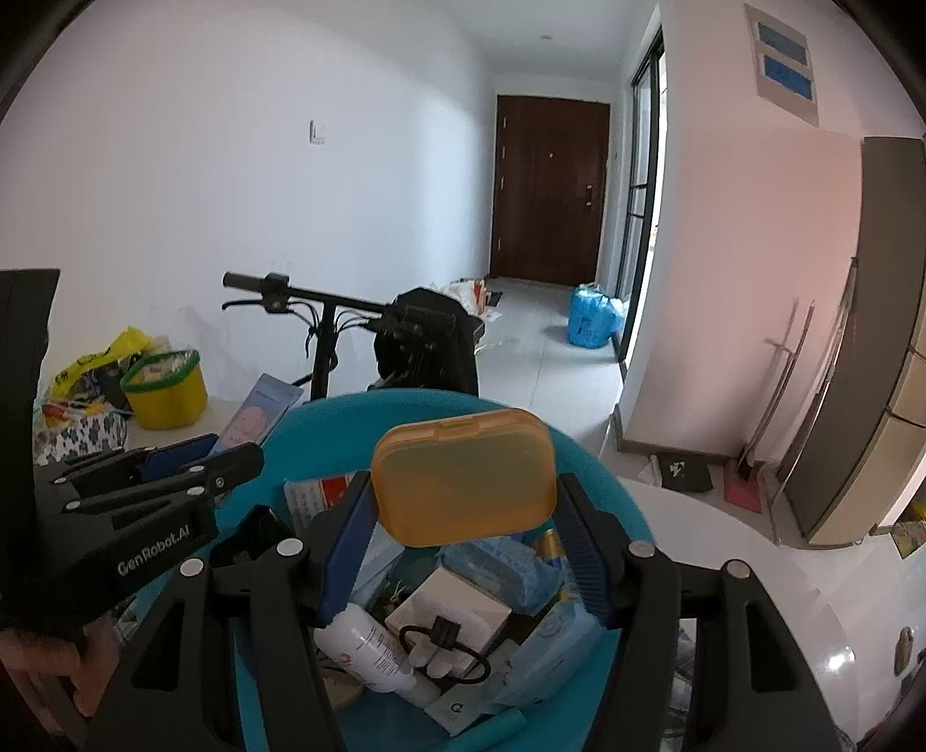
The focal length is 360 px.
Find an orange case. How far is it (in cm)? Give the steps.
Position in the image: (464, 476)
Opposite edges: (374, 492), (555, 464)
Span in pixels = sqrt((555 - 374)**2 + (492 - 464)**2) = 183 px
Physical span ~ 5.8 cm
Depth = focal length * physical span / span in pixels = 360 * 5.8 / 183 = 11.4 cm
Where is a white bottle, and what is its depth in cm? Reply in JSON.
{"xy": [367, 648], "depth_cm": 15.4}
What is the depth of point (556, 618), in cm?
15.8
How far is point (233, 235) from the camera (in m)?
0.781
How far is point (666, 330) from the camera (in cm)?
118.5
